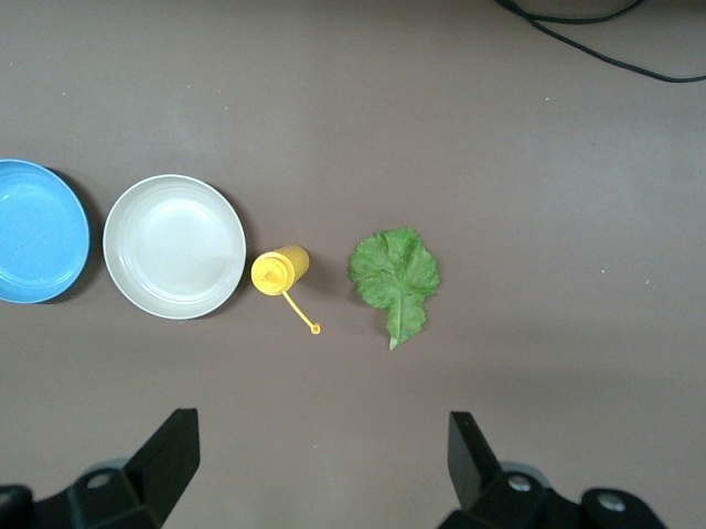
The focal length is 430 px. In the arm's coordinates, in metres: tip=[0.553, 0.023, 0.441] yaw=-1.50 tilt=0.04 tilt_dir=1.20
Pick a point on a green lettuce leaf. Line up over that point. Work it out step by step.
Green lettuce leaf: pixel (393, 270)
Going straight down, the gripper lands at: (355, 277)
Offset right in the picture ≈ 0.053 m
Offset up in the picture ≈ 0.010 m
Picture right, in the arm's axes = (cos(yaw), sin(yaw)) = (cos(-1.50), sin(-1.50)) = (0.071, -0.997)
Picture up, in the arm's axes = (-sin(yaw), cos(yaw)) = (0.997, 0.071)
Move = offset right × picture right + offset up × picture up = 0.053 × (0.071, -0.997) + 0.010 × (0.997, 0.071) = (0.014, -0.052) m
Goal = tip + move = (0.553, 0.023) + (0.014, -0.052) = (0.567, -0.029) m
Length of the move = √(0.014² + (-0.052)²) = 0.054 m
Already lined up (within 0.02 m)? 0.054 ≥ 0.02, so no
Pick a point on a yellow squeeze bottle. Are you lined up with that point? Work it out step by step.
Yellow squeeze bottle: pixel (278, 269)
Going straight down, the gripper lands at: (355, 277)
Offset right in the picture ≈ -0.076 m
Offset up in the picture ≈ 0.028 m
Picture right, in the arm's axes = (cos(yaw), sin(yaw)) = (cos(-1.50), sin(-1.50)) = (0.071, -0.997)
Picture up, in the arm's axes = (-sin(yaw), cos(yaw)) = (0.997, 0.071)
Move = offset right × picture right + offset up × picture up = -0.076 × (0.071, -0.997) + 0.028 × (0.997, 0.071) = (0.023, 0.078) m
Goal = tip + move = (0.553, 0.023) + (0.023, 0.078) = (0.576, 0.101) m
Length of the move = √(0.023² + 0.078²) = 0.081 m
Lined up (within 0.02 m)? 0.081 ≥ 0.02, so no
